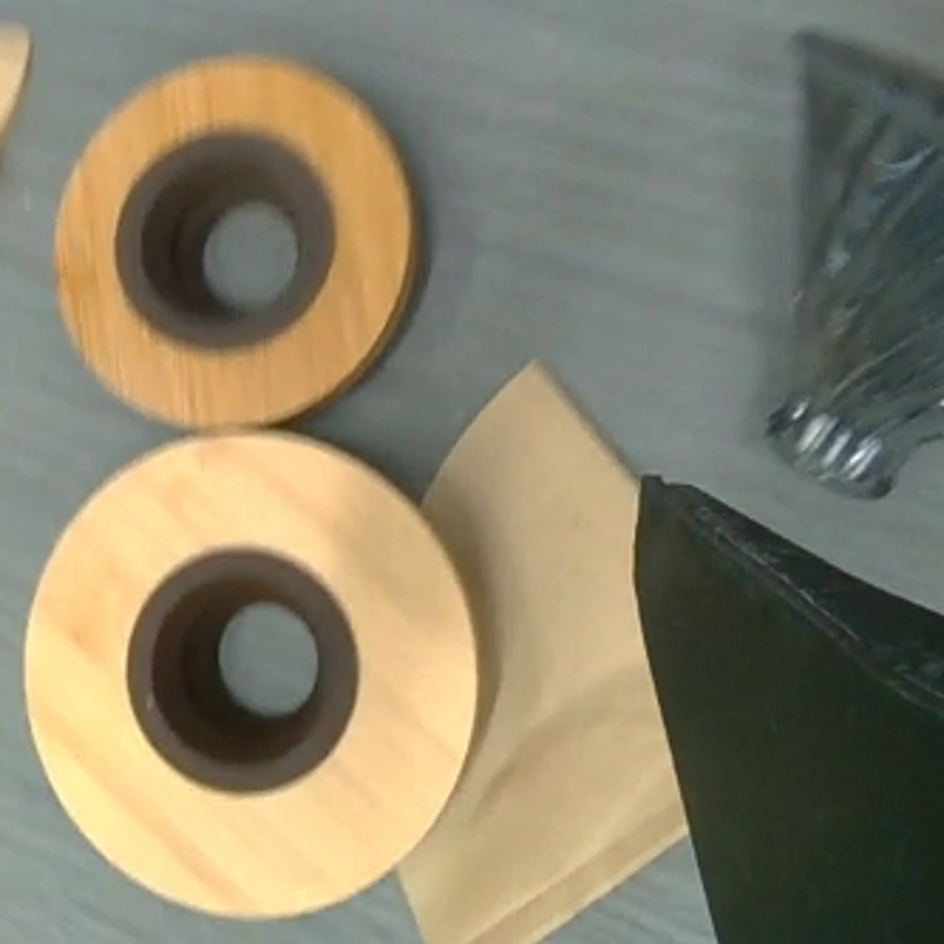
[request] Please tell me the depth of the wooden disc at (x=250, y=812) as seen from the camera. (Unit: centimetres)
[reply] 30.4 cm
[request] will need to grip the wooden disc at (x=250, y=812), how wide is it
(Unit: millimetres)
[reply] 118 mm
